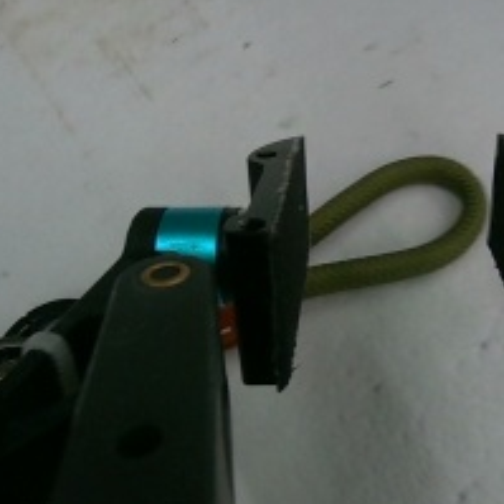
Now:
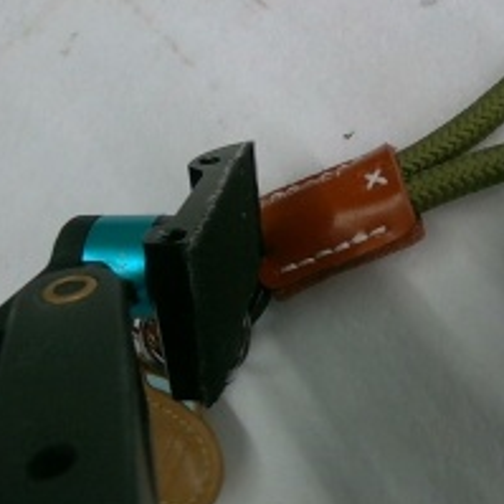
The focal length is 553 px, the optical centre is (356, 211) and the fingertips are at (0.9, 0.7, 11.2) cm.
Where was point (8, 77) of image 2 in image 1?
out of view
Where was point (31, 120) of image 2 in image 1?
out of view
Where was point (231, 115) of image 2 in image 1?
[97, 181]
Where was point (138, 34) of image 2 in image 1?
[28, 94]
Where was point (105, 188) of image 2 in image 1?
out of view
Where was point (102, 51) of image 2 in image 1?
out of view
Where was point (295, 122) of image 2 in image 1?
[152, 198]
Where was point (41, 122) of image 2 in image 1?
out of view
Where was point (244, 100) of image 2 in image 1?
[111, 171]
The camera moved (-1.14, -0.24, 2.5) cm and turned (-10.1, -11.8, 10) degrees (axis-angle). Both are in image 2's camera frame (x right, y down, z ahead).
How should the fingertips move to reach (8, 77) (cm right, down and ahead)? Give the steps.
Same point in image 1: out of view, so can't triangulate
Depth ≈ 14.4 cm
Right of the camera = (x − centre x) × depth / focal length = (8 − 356) × 14.4 / 553 = -9.1 cm
Down from the camera = (y − centre y) × depth / focal length = (77 − 211) × 14.4 / 553 = -3.5 cm
Offset = (right, down, depth) − fingertips = (-9.1, -3.5, 14.4) − (0.9, 0.7, 11.2) = (-10.0, -4.2, 3.2) cm
Would closing now pinch that exact spot? no
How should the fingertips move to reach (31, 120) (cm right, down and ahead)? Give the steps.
Same point in image 1: out of view, so can't triangulate
Depth ≈ 13.8 cm
Right of the camera = (x − centre x) × depth / focal length = (31 − 356) × 13.8 / 553 = -8.1 cm
Down from the camera = (y − centre y) × depth / focal length = (120 − 211) × 13.8 / 553 = -2.3 cm
Offset = (right, down, depth) − fingertips = (-8.1, -2.3, 13.8) − (0.9, 0.7, 11.2) = (-9.0, -3.0, 2.6) cm
Would closing now pinch that exact spot? no
